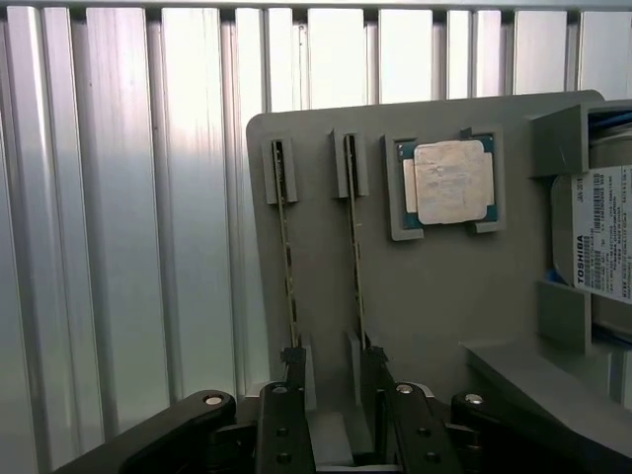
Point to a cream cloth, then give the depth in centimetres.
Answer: This photo doesn't show any cream cloth.
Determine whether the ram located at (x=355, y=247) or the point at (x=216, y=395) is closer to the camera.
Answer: the point at (x=216, y=395)
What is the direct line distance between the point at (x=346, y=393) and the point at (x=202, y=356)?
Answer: 8.7 centimetres
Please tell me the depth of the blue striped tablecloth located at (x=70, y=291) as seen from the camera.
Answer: I'd need a view that shows the blue striped tablecloth, and this one doesn't.
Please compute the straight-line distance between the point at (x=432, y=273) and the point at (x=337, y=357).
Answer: 7.4 centimetres
